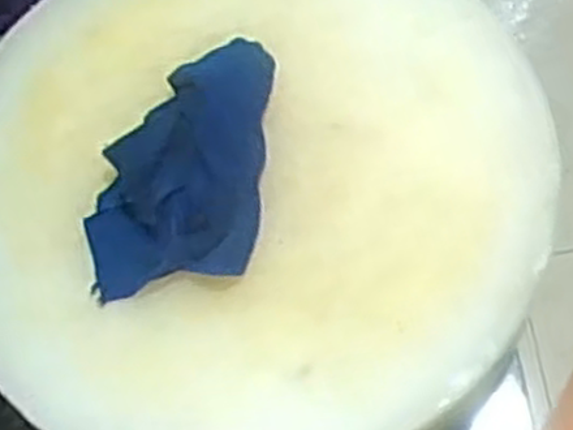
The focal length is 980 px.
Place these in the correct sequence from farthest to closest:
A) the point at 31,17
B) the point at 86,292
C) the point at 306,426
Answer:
1. the point at 31,17
2. the point at 86,292
3. the point at 306,426

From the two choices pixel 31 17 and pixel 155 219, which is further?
pixel 31 17

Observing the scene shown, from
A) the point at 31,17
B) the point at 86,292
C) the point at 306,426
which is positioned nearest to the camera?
the point at 306,426

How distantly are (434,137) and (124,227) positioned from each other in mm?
193

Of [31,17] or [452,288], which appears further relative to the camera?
[31,17]

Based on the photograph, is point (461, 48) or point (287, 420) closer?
point (287, 420)

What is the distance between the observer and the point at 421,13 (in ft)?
2.05

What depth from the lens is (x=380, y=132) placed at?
604 mm

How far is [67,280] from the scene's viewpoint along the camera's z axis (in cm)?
58.9

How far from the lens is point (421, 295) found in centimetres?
55.8

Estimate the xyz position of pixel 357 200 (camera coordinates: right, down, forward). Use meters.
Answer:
(0.043, -0.009, 0.591)

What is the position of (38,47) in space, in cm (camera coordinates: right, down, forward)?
(-15.9, -10.7, 64.9)

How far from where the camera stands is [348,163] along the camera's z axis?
0.60 meters

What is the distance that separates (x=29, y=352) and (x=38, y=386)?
0.067ft

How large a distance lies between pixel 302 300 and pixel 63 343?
136 millimetres

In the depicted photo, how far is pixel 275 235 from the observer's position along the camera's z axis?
1.910 feet

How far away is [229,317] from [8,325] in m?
0.13

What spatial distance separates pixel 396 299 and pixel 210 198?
0.12m

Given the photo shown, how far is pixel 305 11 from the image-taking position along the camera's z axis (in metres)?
0.63

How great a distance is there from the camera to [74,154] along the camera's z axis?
2.059 feet

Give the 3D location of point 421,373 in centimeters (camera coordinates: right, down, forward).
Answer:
(7.4, 8.7, 53.3)

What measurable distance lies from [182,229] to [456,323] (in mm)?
163

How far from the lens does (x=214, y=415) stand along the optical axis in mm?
529
